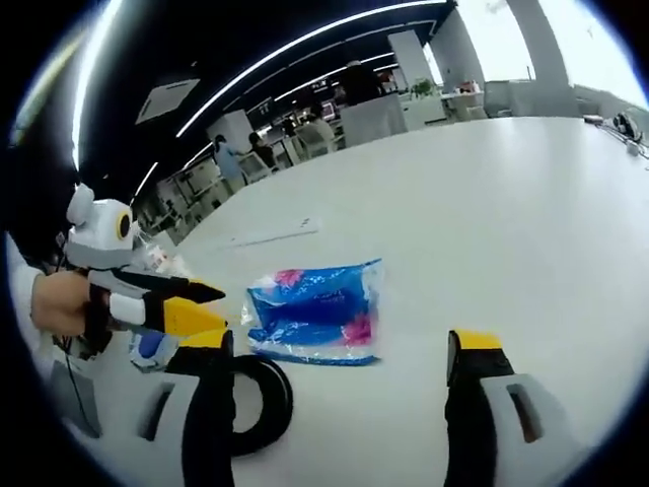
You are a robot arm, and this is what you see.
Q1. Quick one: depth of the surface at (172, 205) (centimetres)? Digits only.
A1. 408.3

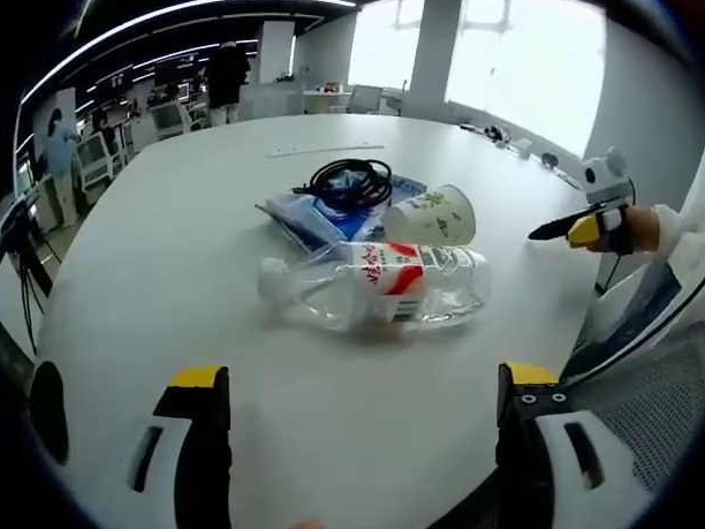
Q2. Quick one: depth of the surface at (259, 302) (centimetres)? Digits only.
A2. 19.1

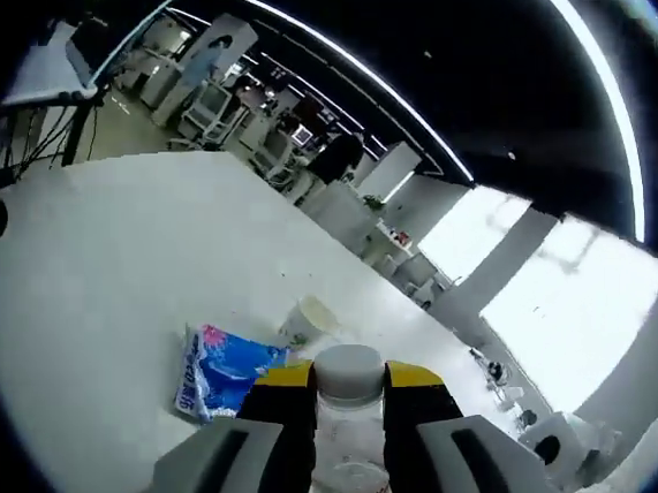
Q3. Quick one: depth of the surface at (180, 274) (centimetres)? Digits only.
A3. 31.2

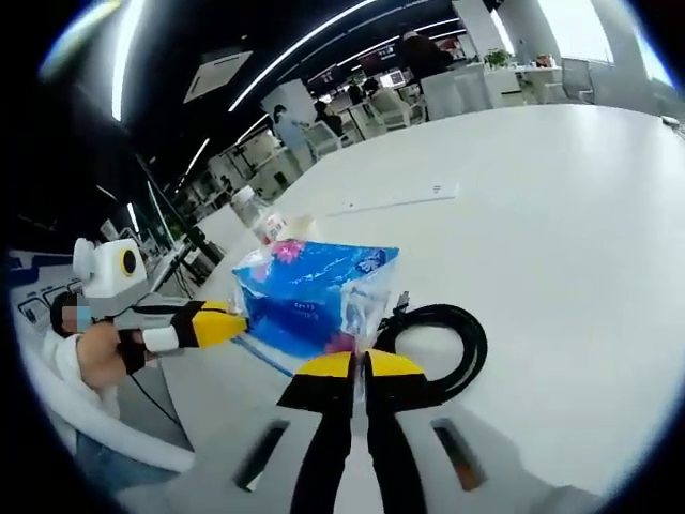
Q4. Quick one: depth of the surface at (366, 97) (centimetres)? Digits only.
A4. 239.7

